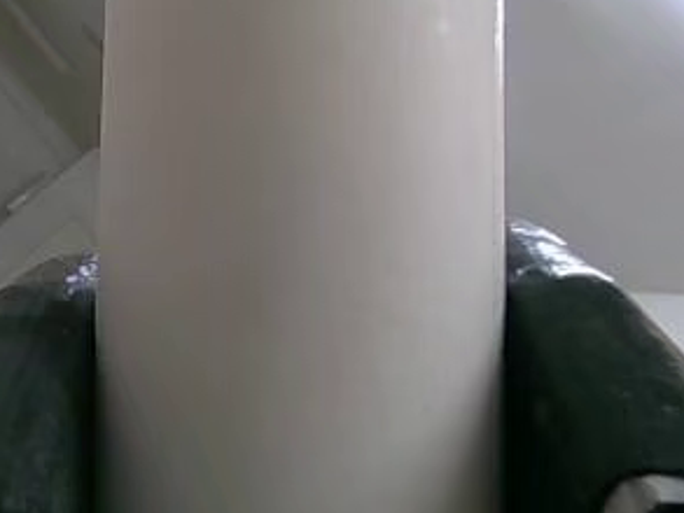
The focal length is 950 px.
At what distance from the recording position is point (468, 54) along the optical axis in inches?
2.83

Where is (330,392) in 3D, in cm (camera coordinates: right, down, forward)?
(-0.1, 1.0, 6.8)

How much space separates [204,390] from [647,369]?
30 mm

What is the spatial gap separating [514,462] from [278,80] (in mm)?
33

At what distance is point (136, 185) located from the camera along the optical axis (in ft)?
0.230

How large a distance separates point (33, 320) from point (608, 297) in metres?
0.044

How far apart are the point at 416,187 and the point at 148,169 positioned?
0.77 inches

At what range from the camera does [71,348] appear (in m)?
0.072

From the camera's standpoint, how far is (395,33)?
6.8 centimetres

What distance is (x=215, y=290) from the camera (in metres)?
0.068

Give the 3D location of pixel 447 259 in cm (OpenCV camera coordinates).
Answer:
(0.7, 0.0, 7.1)

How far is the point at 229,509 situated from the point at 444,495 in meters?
0.016

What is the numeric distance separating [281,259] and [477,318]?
0.016 m

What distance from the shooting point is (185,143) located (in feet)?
0.223

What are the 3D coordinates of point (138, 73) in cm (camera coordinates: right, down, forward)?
(-1.5, -1.4, 7.0)

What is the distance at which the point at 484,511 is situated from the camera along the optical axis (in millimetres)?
73

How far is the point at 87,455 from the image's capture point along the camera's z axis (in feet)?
0.229

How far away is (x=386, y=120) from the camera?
6.9 centimetres
